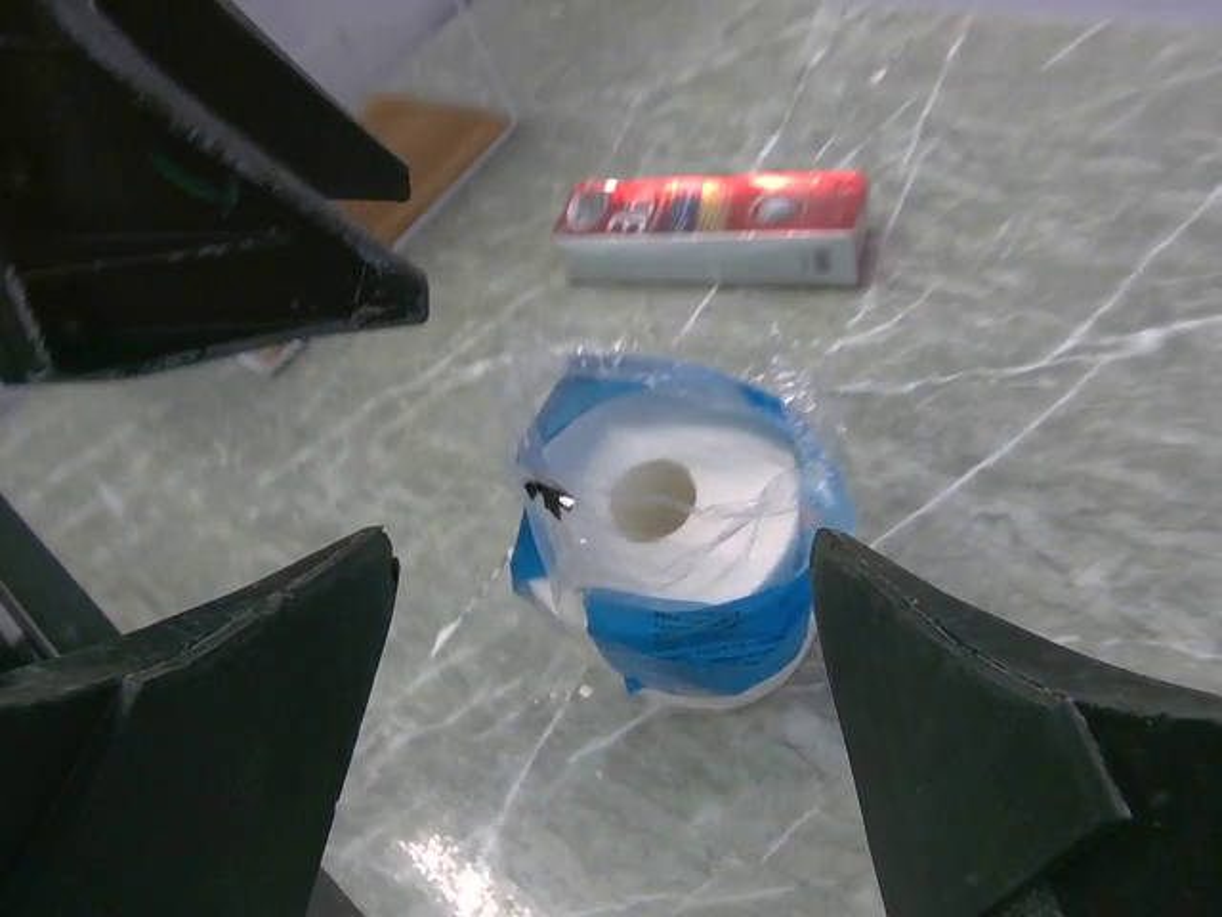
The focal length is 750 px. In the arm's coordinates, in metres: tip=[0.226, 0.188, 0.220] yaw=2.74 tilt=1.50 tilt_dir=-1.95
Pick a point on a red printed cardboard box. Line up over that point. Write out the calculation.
Red printed cardboard box: pixel (757, 228)
Going straight down, the gripper lands at: (764, 780)
Gap right in the image: about 0.033 m
Gap up in the image: about 0.295 m
Image right, in the arm's axes = (cos(yaw), sin(yaw)) = (cos(2.74), sin(2.74)) = (-0.920, 0.391)
Image up, in the arm's axes = (-sin(yaw), cos(yaw)) = (-0.391, -0.920)
Move = gap right * image right + gap up * image up = 0.033 * (-0.920, 0.391) + 0.295 * (-0.391, -0.920) = (-0.146, -0.258) m
Target = tip + move = (0.226, 0.188) + (-0.146, -0.258) = (0.080, -0.070) m
Distance to move = sqrt((-0.146)^2 + (-0.258)^2) = 0.296 m
Already lined up (within 0.02 m)? 0.296 >= 0.02, so no
